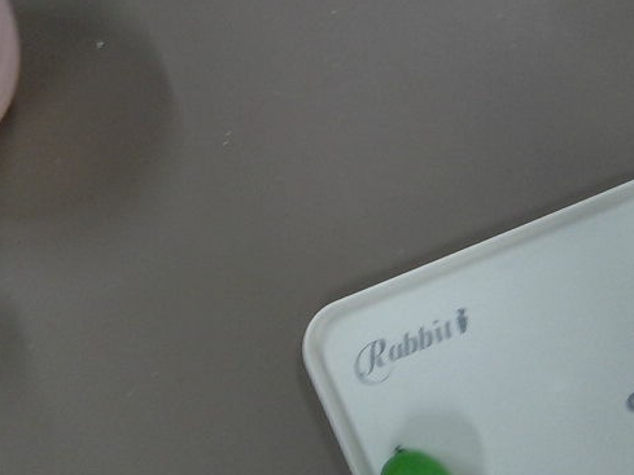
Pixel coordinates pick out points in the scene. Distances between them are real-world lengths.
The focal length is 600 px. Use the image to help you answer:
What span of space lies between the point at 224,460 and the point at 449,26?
1.171 ft

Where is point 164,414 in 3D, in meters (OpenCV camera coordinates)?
(-0.106, 0.123, 0.414)

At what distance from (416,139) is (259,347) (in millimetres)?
190

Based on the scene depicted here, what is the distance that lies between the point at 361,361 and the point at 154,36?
29.1 centimetres

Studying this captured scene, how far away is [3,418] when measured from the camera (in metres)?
0.415

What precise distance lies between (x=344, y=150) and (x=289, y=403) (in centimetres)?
18.5

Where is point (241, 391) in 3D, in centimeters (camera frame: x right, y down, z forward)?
(-5.2, 10.7, 41.7)

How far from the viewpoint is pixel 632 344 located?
41.7cm

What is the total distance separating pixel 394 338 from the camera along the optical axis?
421 millimetres

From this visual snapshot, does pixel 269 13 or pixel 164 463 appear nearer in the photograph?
pixel 164 463

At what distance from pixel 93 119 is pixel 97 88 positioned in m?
0.025

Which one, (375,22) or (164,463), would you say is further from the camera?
(375,22)

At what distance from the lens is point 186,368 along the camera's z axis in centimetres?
42.0

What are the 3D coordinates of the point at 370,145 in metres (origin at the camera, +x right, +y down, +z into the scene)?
(0.039, -0.068, 0.446)

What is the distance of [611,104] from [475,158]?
110 millimetres

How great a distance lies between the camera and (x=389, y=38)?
461mm

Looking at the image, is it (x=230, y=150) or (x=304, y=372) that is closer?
(x=304, y=372)

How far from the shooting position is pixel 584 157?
0.443m

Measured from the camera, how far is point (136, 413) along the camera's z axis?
415 millimetres

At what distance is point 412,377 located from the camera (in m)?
0.416

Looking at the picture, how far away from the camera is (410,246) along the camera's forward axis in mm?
433
